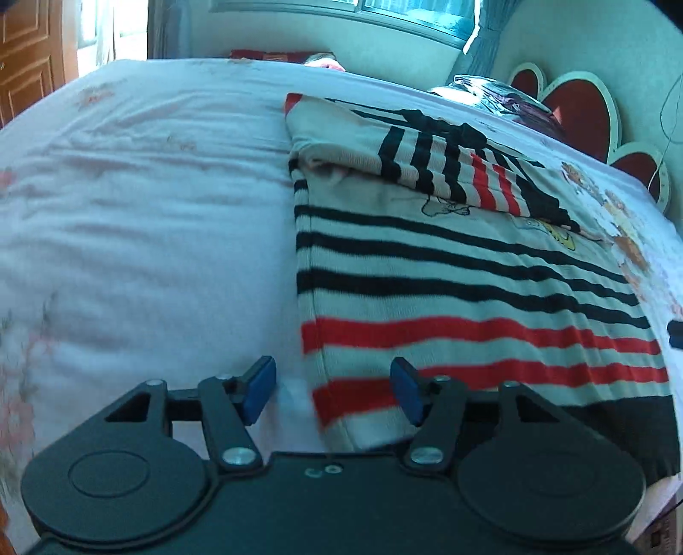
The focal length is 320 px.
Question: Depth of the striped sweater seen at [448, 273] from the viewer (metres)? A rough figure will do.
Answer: roughly 0.22 m

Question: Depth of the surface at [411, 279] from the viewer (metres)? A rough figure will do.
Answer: roughly 0.21 m

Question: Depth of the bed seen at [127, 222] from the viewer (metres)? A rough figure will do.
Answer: roughly 0.19 m

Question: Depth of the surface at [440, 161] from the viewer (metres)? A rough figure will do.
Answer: roughly 0.32 m

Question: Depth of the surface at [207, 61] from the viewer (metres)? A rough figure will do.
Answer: roughly 0.49 m

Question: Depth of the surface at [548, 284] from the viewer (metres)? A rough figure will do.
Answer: roughly 0.24 m

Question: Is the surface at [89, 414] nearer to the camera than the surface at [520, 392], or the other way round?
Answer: the surface at [520, 392]

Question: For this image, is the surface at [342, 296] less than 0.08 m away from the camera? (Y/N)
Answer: N

